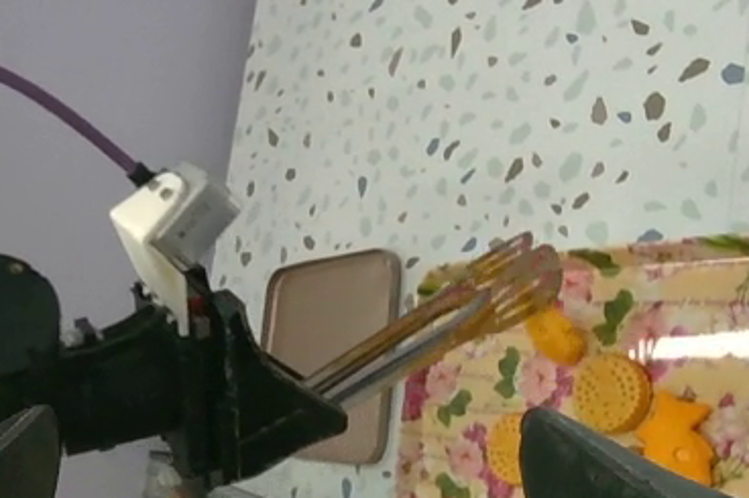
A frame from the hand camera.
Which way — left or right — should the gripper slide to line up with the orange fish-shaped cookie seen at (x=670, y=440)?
Right.
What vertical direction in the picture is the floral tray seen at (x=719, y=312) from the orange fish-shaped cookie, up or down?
Up.
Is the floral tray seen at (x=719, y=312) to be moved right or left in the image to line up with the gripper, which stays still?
Left.
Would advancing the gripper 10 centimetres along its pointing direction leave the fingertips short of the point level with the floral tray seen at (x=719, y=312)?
Yep.
